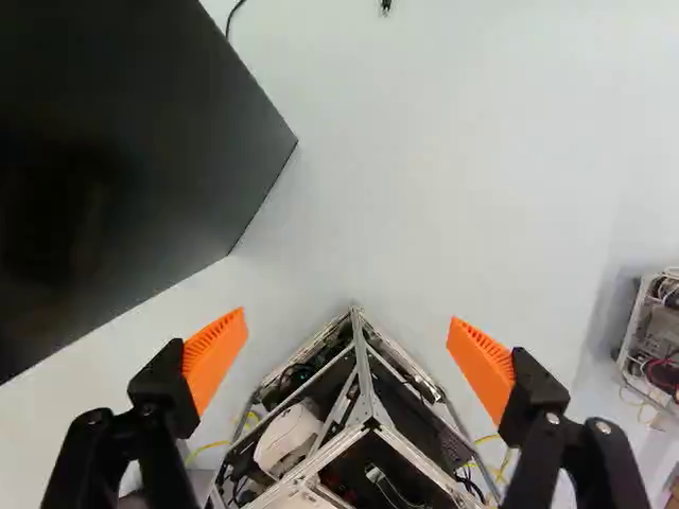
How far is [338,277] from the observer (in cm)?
92.7

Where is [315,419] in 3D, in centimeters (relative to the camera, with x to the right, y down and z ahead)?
(-8.2, 37.4, 62.1)

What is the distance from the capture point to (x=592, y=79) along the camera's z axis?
81.3 cm

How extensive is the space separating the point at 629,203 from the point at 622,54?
1.675 feet

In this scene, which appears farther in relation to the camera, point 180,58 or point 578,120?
point 578,120

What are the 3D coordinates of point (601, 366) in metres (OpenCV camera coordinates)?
(1.104, 0.438, 1.089)

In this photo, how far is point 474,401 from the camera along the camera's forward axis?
1.072 metres

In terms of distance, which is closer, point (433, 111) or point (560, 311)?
point (433, 111)

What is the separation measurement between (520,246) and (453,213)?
0.958ft

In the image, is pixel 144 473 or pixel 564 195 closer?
pixel 144 473

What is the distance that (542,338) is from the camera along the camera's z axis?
1.035 m

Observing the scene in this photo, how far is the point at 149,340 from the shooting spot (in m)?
0.939

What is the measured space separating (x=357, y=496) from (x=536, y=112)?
3.898 feet

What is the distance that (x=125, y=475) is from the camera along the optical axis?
3.410ft

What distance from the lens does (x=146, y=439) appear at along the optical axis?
0.309ft

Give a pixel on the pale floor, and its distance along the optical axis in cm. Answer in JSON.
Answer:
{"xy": [424, 159], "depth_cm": 85.1}

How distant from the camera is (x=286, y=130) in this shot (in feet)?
2.163

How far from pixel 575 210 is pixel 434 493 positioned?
1.024m
